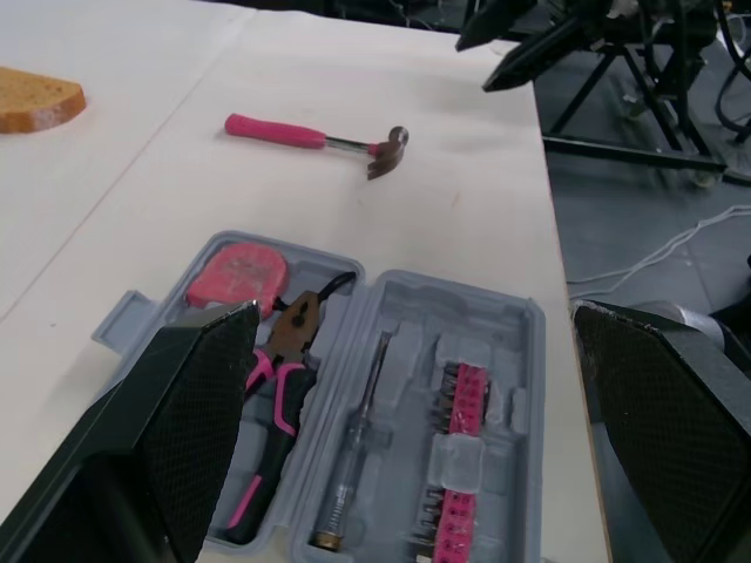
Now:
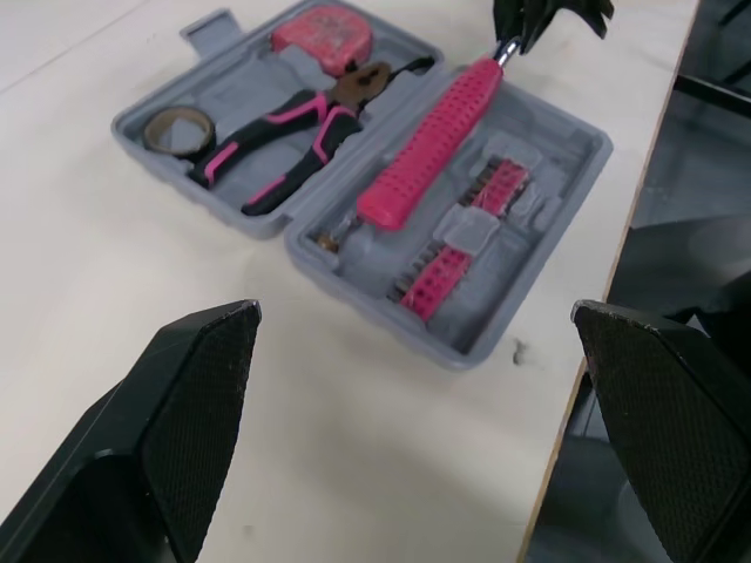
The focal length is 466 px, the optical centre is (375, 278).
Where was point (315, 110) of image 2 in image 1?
[262, 377]
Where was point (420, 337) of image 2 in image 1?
out of view
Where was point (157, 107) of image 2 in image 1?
hidden
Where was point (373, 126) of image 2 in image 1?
[327, 373]
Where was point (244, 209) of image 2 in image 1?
[229, 535]
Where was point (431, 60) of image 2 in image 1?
[352, 273]
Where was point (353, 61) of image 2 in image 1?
[279, 300]
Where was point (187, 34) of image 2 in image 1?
[99, 336]
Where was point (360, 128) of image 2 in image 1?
[314, 380]
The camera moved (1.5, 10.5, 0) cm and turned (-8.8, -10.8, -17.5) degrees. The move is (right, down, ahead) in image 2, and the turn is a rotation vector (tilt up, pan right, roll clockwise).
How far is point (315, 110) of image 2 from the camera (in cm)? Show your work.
Match in image 1: (262, 377)
Lens distortion: small
With the camera's turn undone = (262, 377) rotated by (8.8, 10.8, 17.5) degrees = (339, 279)
Disparity in y = 279 - 110 = 169 px
Pixels from centre = 279 - 278 = 1 px
Depth = (focal length × move down - pixels from centre × move ahead) / disparity = (466 × 10.5 - 1 × 0) / 169 = (4893 - 0) / 169 = 4893 / 169 = 29.0 cm
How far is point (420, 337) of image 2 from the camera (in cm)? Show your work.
Match in image 1: out of view, so can't triangulate
Estimated depth ≈ 21.6 cm
